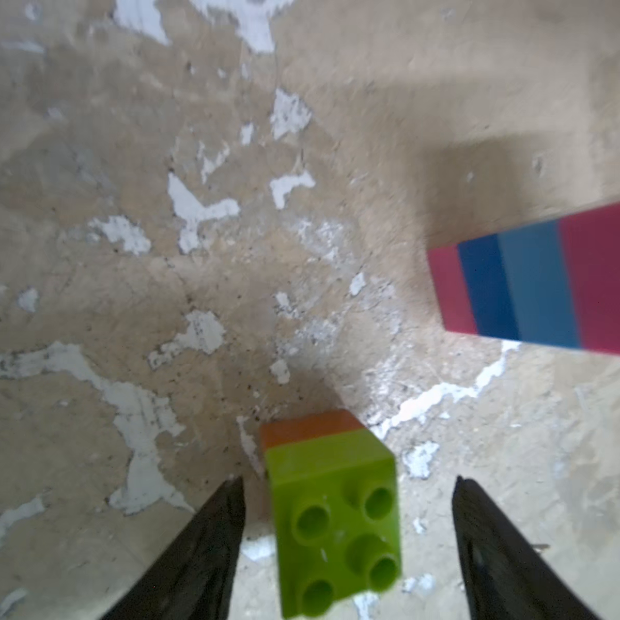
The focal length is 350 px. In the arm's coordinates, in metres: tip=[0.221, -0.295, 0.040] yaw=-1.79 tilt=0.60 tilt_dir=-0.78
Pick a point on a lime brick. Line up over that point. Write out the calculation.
Lime brick: at (334, 487)
Where the gripper would land: (353, 500)
Offset right in the image: about -0.008 m
Offset up in the image: about 0.008 m
Image right, in the arm's axes = (cos(yaw), sin(yaw)) = (cos(-1.79), sin(-1.79)) = (-0.217, -0.976)
Image up, in the arm's axes = (-sin(yaw), cos(yaw)) = (0.976, -0.217)
Move = offset right * image right + offset up * image up = -0.008 * (-0.217, -0.976) + 0.008 * (0.976, -0.217) = (0.010, 0.006) m
Goal = tip + move = (0.221, -0.295) + (0.010, 0.006) = (0.231, -0.289) m
Distance to move = sqrt(0.010^2 + 0.006^2) = 0.012 m
Lined up to begin with (within 0.02 m)? 0.012 < 0.02, so yes
